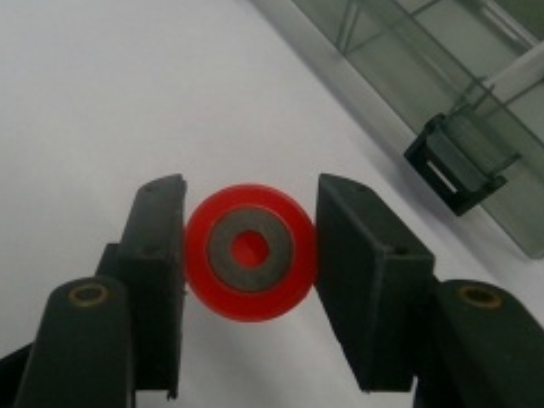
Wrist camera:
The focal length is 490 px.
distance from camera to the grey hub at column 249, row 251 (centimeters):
9
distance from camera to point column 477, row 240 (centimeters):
17
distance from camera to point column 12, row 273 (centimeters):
15
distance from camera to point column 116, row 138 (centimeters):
17
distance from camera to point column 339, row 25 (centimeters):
18
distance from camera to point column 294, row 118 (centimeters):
18
